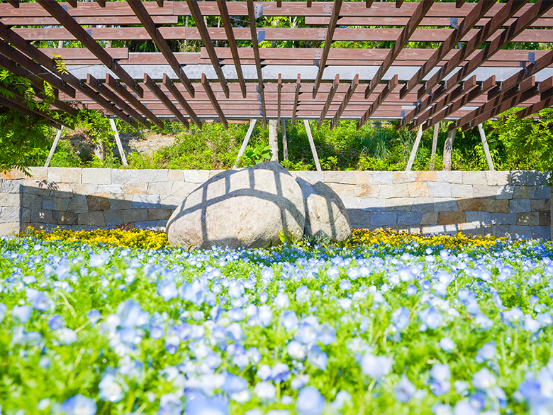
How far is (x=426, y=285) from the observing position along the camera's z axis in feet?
4.96

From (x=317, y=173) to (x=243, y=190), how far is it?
353 cm

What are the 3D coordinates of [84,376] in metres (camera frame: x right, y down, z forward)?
(-0.41, 0.36, 0.78)

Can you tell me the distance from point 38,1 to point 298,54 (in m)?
2.57

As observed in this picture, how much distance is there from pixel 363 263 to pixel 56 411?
1.84 metres

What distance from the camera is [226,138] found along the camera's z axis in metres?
11.2

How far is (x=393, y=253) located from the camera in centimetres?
371

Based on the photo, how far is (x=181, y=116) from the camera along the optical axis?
6.09m

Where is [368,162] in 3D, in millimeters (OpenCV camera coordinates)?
(2413, -1195, 9921)

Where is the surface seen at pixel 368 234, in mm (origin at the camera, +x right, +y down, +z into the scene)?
(1736, 512, 7135)

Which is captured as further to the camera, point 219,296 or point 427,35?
point 427,35

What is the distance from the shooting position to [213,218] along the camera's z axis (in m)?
5.02

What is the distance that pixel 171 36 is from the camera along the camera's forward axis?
377 centimetres

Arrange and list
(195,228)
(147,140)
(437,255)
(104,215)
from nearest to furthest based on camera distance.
(437,255), (195,228), (104,215), (147,140)

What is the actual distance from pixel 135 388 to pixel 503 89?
210 inches

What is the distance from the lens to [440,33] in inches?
149

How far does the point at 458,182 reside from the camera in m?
8.32

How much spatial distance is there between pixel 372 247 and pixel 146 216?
5496mm

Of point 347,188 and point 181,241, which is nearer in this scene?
point 181,241

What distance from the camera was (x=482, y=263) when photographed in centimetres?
228

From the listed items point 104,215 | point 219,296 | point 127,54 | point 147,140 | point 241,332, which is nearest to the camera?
point 241,332

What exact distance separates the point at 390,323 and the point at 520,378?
13.1 inches

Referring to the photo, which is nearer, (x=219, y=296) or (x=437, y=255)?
(x=219, y=296)
